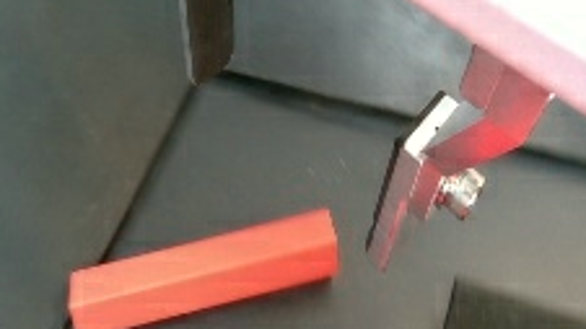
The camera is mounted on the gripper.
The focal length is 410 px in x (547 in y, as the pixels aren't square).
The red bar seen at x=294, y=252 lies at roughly 22.9 centimeters from the camera.
